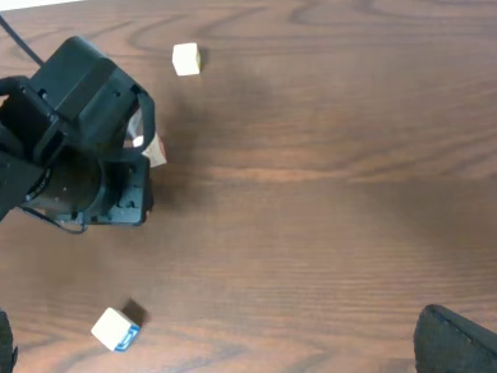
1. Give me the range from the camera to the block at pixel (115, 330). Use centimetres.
40.8
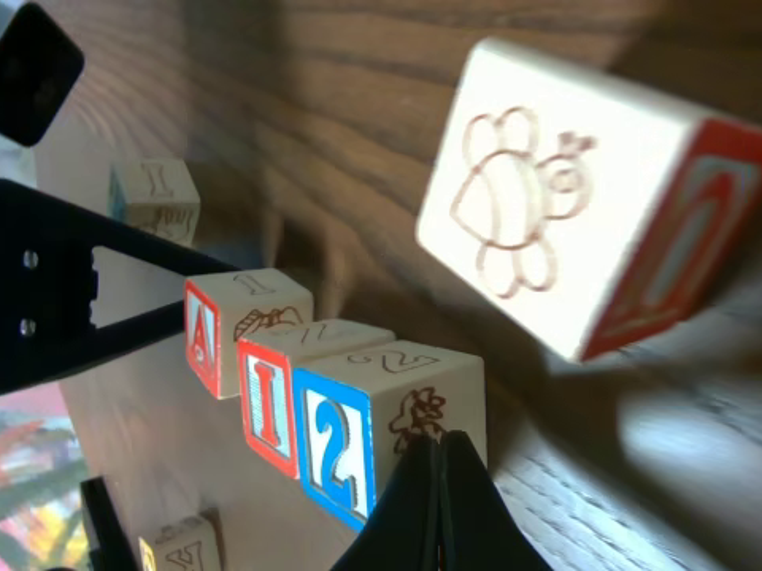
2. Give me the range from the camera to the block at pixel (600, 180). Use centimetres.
5.0
